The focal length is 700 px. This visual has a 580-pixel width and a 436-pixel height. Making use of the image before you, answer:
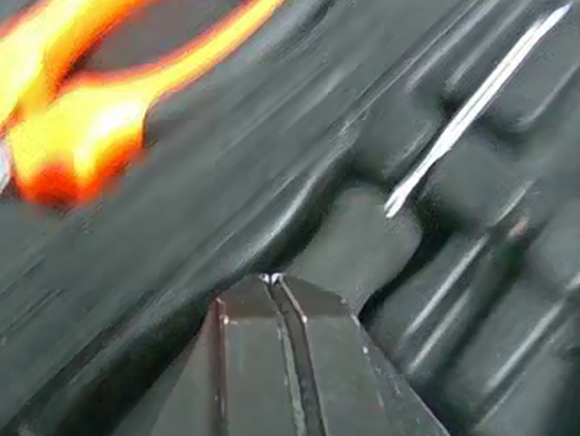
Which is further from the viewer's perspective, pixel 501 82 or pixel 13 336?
pixel 501 82

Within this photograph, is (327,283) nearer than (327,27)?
Yes

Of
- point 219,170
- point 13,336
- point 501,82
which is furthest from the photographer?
point 501,82

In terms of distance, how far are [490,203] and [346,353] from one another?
74 millimetres

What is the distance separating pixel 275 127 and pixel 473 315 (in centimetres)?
4.9

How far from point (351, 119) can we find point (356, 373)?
3.08 inches

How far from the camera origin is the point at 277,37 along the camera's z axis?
146 millimetres

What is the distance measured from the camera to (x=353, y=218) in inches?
5.02

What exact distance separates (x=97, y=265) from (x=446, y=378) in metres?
0.061

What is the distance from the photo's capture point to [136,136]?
0.129 meters

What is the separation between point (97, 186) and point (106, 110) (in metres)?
0.015

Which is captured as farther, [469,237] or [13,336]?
[469,237]

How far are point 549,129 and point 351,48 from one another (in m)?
0.048

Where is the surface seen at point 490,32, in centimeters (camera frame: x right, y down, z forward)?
(4.5, -4.1, 16.5)

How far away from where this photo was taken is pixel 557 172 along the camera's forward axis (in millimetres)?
155

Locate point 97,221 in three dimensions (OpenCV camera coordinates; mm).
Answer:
(-32, 1, 114)

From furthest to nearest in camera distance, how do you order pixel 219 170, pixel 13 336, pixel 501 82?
pixel 501 82, pixel 219 170, pixel 13 336

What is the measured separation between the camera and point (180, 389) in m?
0.072

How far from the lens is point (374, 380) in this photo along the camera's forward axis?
6.8cm

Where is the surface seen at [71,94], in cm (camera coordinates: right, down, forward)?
(-4.1, -2.3, 13.0)

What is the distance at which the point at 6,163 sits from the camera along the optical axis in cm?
12.0

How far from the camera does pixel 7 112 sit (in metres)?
0.126

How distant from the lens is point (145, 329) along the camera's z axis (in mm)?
106
